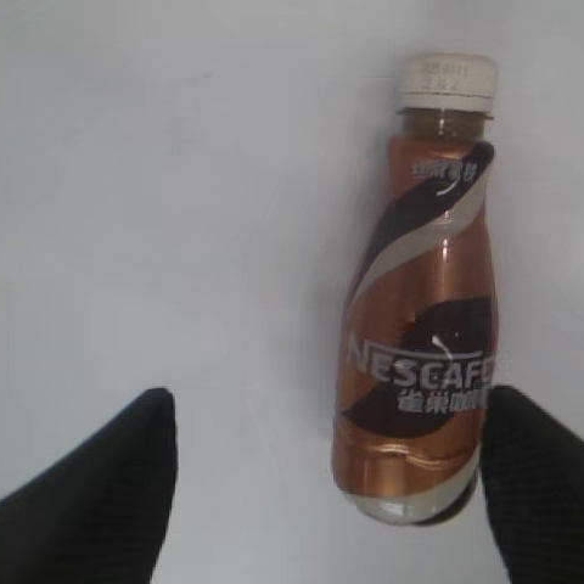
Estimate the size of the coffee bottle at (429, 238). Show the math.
True span ~ 16.3 cm
Opposite edges: (398, 523), (450, 55)
Apparent span = sqrt((450 - 398)**2 + (523 - 55)**2) = 471 px
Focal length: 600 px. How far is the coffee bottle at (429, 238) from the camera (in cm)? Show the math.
Depth = focal length * true span / apparent span = 600 * 16.3 / 471 = 20.8 cm
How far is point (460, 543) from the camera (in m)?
0.286
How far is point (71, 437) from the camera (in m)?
0.277
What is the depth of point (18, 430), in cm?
27.7
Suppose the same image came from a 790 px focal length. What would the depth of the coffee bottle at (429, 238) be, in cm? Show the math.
Depth = focal length * true span / apparent span = 790 * 16.3 / 471 = 27.3 cm
